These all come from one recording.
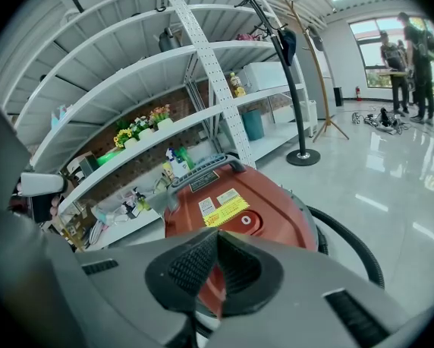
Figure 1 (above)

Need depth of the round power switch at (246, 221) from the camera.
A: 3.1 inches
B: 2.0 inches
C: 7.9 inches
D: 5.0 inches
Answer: D
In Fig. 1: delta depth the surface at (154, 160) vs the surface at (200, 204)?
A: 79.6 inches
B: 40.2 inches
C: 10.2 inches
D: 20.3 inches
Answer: B
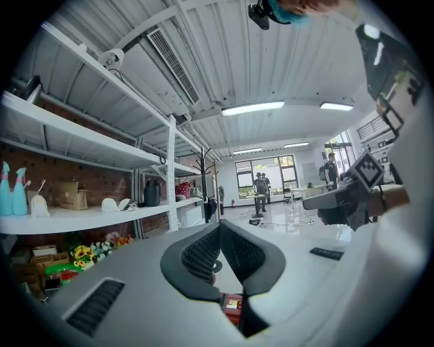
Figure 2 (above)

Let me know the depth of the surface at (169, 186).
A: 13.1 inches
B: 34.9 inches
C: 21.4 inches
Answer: B
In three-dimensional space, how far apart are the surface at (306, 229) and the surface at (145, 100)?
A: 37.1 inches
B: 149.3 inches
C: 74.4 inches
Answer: B
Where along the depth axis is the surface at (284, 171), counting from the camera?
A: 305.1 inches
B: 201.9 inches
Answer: B
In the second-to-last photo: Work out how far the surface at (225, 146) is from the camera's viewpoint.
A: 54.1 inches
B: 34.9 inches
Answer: A
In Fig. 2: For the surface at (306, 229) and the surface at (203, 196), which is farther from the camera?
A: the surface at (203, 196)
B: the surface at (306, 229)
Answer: B
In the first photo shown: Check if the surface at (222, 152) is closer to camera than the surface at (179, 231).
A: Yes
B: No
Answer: B
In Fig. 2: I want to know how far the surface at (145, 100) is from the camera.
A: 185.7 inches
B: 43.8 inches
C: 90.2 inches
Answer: B
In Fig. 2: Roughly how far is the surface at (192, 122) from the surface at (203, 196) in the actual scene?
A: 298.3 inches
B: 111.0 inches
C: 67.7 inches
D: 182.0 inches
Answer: C
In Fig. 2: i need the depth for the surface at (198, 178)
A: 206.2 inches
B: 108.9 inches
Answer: B
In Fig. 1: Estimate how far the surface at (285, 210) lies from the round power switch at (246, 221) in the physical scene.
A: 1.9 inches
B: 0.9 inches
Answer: A
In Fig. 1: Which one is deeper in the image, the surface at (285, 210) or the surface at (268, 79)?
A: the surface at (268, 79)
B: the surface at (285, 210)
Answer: A
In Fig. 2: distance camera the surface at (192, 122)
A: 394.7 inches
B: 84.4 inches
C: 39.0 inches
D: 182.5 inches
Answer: B
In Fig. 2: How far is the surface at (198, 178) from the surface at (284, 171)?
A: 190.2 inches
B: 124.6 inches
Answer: A
